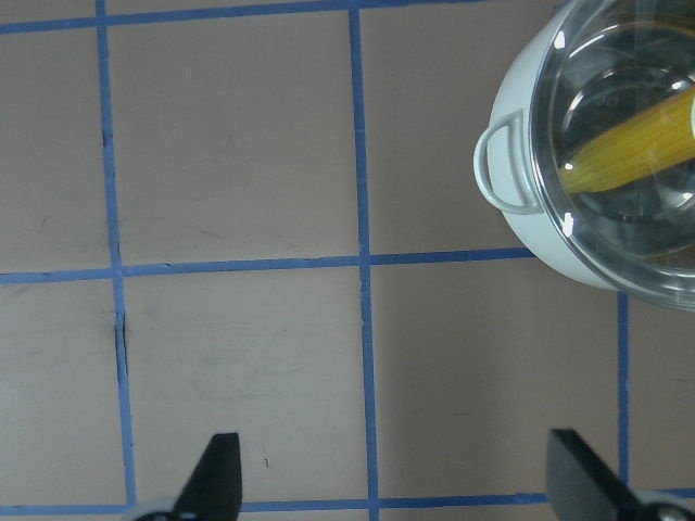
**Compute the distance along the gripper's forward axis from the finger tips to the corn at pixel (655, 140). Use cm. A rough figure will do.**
22 cm

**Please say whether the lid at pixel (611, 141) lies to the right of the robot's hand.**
yep

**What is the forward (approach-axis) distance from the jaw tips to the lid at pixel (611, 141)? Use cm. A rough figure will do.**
23 cm

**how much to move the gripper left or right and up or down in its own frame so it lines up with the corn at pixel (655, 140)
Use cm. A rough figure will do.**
right 21 cm / up 12 cm

